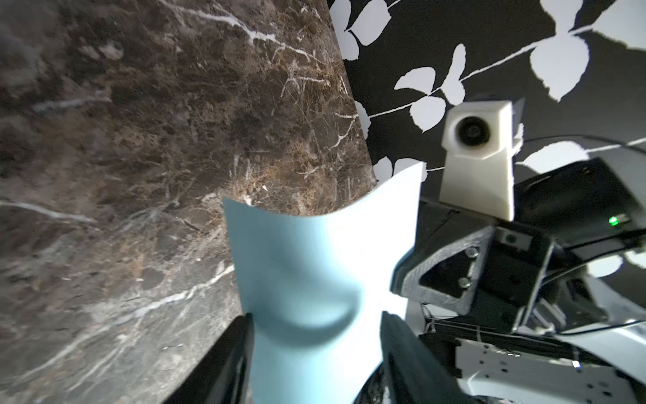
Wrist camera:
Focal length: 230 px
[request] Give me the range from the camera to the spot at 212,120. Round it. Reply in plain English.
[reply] The range from the camera to the spot at 212,120 is 24 cm.
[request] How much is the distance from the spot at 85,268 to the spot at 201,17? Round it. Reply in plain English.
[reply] The spot at 201,17 lies at a distance from the spot at 85,268 of about 25 cm.
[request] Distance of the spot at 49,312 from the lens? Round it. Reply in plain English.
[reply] From where the picture was taken, the spot at 49,312 is about 14 cm away.
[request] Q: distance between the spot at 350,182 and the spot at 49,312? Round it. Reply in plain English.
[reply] As the crow flies, the spot at 350,182 to the spot at 49,312 is 43 cm.
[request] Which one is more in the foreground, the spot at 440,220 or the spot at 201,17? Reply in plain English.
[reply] Of the spot at 440,220 and the spot at 201,17, the shallower in depth is the spot at 440,220.
